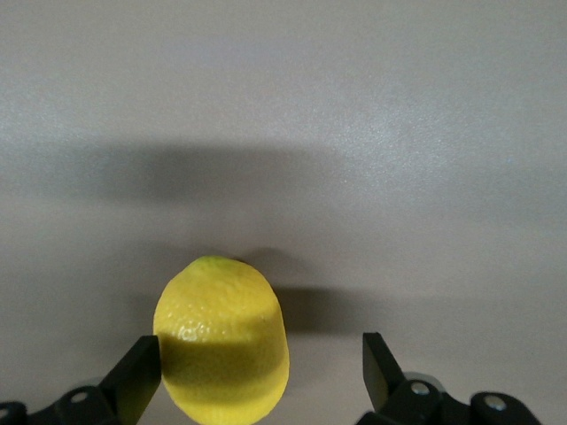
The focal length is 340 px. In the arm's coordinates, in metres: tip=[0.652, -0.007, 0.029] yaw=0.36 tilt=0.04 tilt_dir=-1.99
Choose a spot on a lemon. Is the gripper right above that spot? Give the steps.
Lemon: pixel (222, 342)
Where the gripper would land: (263, 338)
Offset right in the picture ≈ -0.015 m
Offset up in the picture ≈ 0.008 m
Picture right, in the arm's axes = (cos(yaw), sin(yaw)) = (cos(0.36), sin(0.36)) = (0.936, 0.352)
Picture up, in the arm's axes = (-sin(yaw), cos(yaw)) = (-0.352, 0.936)
Move = offset right × picture right + offset up × picture up = -0.015 × (0.936, 0.352) + 0.008 × (-0.352, 0.936) = (-0.017, 0.002) m
Target = tip + move = (0.652, -0.007) + (-0.017, 0.002) = (0.635, -0.005) m
Length of the move = √((-0.017)² + 0.002²) = 0.017 m
Lined up (within 0.02 m)? 0.017 < 0.02, so yes
